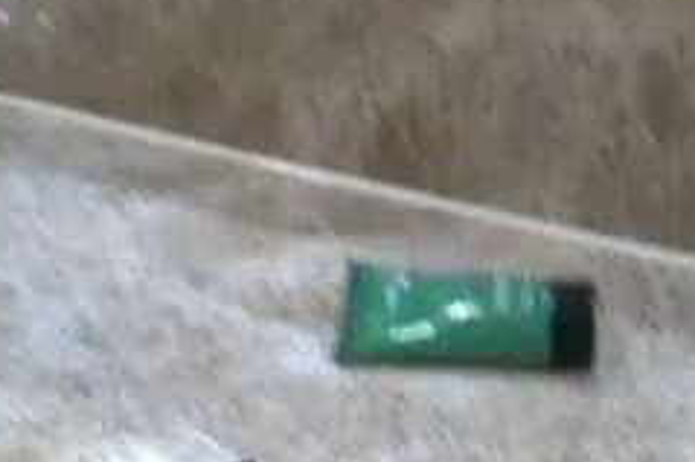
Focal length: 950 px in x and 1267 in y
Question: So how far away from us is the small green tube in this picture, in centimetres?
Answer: 36.7

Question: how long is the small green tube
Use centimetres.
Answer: 9.6

